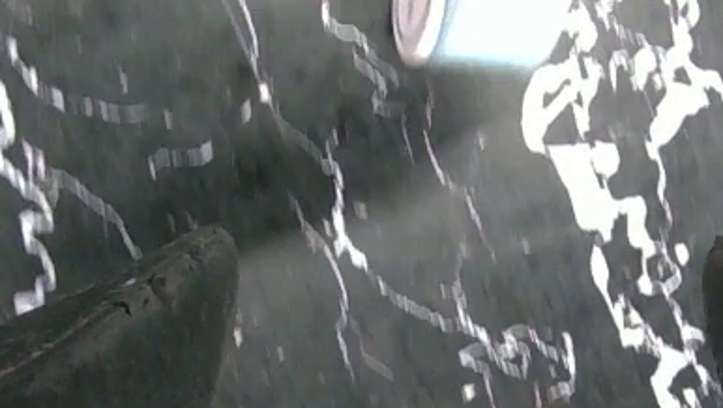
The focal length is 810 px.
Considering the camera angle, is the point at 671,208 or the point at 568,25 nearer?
the point at 568,25

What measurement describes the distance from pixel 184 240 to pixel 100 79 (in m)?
0.046

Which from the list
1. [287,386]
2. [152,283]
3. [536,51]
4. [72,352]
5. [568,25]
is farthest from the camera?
[287,386]

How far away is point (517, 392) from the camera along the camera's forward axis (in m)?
0.228

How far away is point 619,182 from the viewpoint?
0.209m

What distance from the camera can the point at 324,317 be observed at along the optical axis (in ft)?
0.665

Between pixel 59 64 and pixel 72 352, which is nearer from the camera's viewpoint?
pixel 72 352

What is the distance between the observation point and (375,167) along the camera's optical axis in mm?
190

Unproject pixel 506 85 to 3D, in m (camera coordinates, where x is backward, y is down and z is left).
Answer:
(-0.190, -0.028, -0.035)

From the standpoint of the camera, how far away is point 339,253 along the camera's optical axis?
0.197m

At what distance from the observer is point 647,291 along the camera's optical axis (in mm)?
226

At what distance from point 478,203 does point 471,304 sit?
2.9 centimetres

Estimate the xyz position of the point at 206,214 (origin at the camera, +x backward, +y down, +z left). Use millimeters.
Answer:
(-185, 2, 33)

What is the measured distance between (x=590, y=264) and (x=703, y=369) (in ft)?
0.208

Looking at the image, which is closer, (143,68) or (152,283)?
(152,283)

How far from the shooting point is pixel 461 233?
203mm

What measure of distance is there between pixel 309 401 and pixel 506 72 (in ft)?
0.315

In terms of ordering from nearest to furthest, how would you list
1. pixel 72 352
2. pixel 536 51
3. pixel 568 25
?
1. pixel 72 352
2. pixel 536 51
3. pixel 568 25

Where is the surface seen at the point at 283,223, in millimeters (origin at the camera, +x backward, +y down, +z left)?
(-190, 4, 17)

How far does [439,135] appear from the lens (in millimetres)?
191

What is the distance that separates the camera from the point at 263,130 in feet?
0.590

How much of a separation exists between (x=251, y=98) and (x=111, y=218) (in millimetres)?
39

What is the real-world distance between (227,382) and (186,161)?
0.188ft
